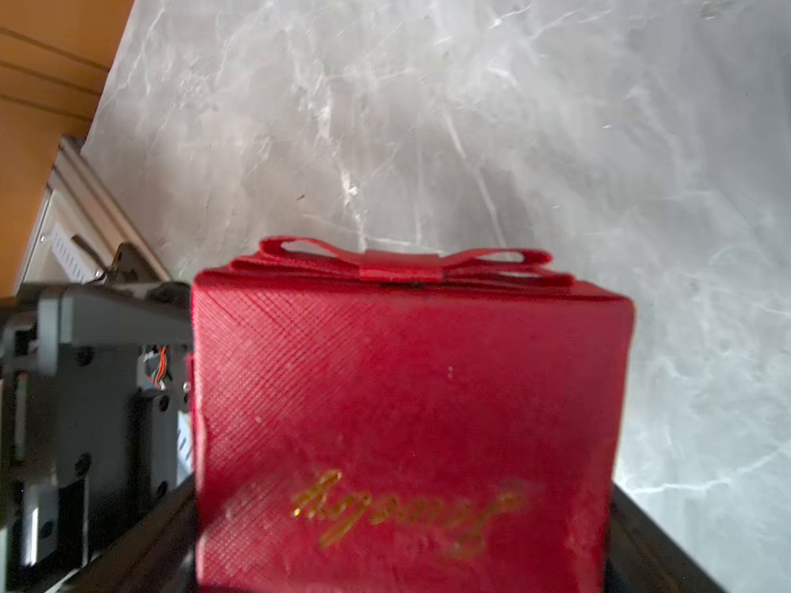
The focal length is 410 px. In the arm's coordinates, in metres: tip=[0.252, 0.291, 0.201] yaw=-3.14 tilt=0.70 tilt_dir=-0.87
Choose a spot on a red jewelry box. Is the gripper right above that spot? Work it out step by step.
Red jewelry box: pixel (406, 396)
Where the gripper would land: (398, 485)
Gap right in the image ≈ 0.012 m
Gap up in the image ≈ 0.025 m
Image right, in the arm's axes = (cos(yaw), sin(yaw)) = (cos(-3.14), sin(-3.14)) = (-1.000, -0.002)
Image up, in the arm's axes = (-sin(yaw), cos(yaw)) = (0.002, -1.000)
Move = gap right * image right + gap up * image up = 0.012 * (-1.000, -0.002) + 0.025 * (0.002, -1.000) = (-0.012, -0.025) m
New position = tip + move = (0.252, 0.291) + (-0.012, -0.025) = (0.240, 0.266) m
Length of the move = sqrt((-0.012)^2 + (-0.025)^2) = 0.028 m
Lined up (within 0.02 m)? 0.028 >= 0.02, so no
